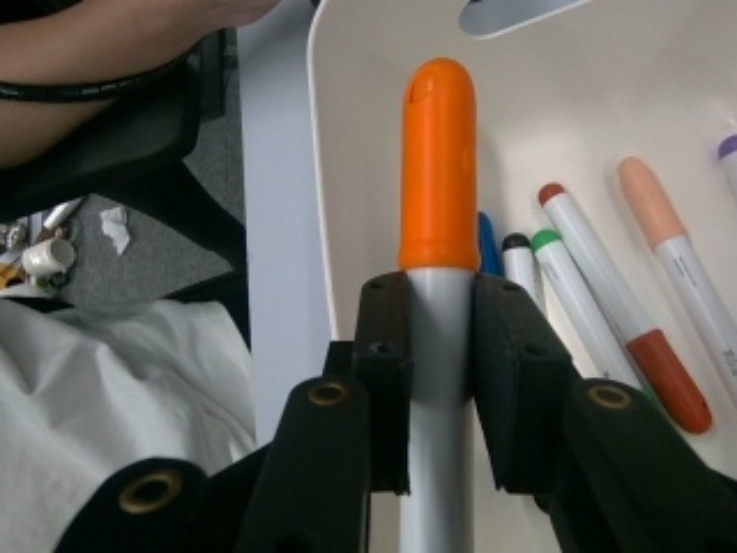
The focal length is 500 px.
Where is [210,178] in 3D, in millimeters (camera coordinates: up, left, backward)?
(248, 397, -1283)

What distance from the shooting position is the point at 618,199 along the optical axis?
24.9 cm

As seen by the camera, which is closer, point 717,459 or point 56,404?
point 717,459

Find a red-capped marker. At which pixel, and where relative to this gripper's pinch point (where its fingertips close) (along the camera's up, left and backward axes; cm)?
(613, 302), offset (-0.6, -10.2, -11.8)

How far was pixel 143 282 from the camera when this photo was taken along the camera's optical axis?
4.182 ft

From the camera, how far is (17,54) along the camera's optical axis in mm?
332

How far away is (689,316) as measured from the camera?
0.731ft

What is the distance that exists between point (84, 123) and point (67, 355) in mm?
171

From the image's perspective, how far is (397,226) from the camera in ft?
0.627

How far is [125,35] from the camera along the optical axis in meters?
0.320

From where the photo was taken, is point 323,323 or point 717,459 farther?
point 323,323

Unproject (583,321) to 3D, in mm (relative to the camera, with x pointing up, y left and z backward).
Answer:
(-21, -103, -235)

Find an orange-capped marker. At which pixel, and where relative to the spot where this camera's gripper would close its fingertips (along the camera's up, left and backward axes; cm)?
[436,173], offset (2.8, -0.1, 0.7)

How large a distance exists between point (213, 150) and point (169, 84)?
98.8 cm

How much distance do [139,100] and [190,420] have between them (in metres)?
0.237

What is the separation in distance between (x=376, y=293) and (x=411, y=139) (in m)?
0.041

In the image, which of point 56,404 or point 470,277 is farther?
point 56,404

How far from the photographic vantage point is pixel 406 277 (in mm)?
103

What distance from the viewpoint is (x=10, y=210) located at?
40.2 cm
